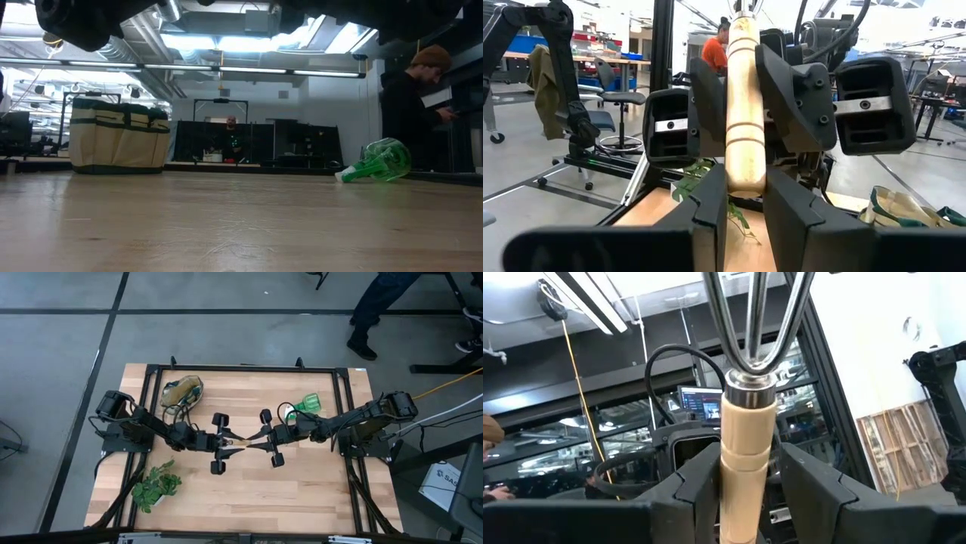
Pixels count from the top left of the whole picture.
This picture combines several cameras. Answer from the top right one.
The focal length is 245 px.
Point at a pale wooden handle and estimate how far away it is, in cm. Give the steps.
Position in the image: (742, 113)
Endpoints: (727, 99), (762, 99)
Apparent size = 762 - 727 = 35 px
Physical size ≈ 1.6 cm
Depth = focal length × physical size / apparent size = 245 × 1.6 / 35 = 11.2 cm
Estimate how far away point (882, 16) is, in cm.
452.8
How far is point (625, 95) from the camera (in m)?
2.62
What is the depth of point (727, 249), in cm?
43.5
